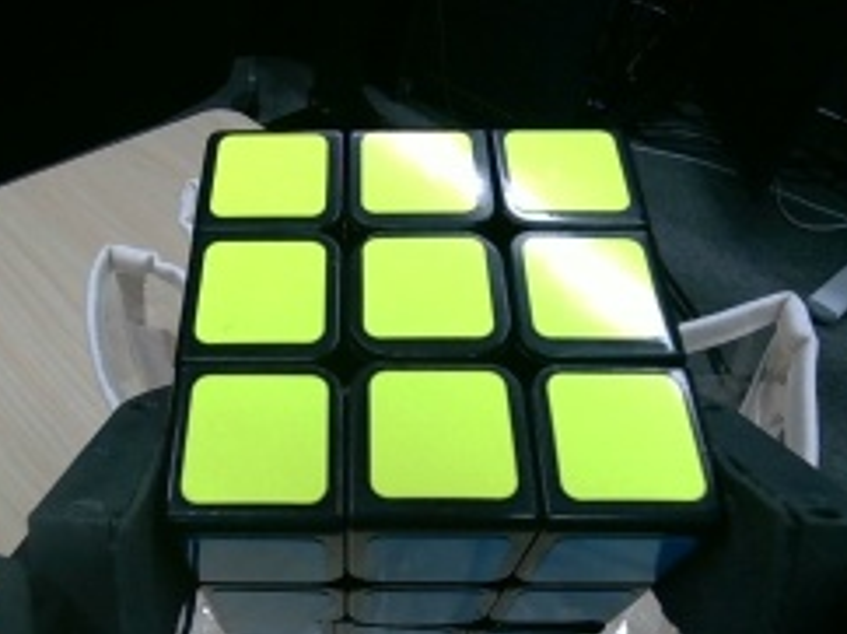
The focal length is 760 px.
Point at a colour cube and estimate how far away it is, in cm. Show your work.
Location: (442, 481)
Opposite edges: (176, 394), (691, 394)
Apparent span = 691 - 176 = 515 px
True span ≈ 5.5 cm
Depth = focal length · true span / apparent span = 760 · 5.5 / 515 = 8.1 cm
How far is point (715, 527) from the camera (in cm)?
7.6
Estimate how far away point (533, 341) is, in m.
0.084
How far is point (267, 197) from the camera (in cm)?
9.3
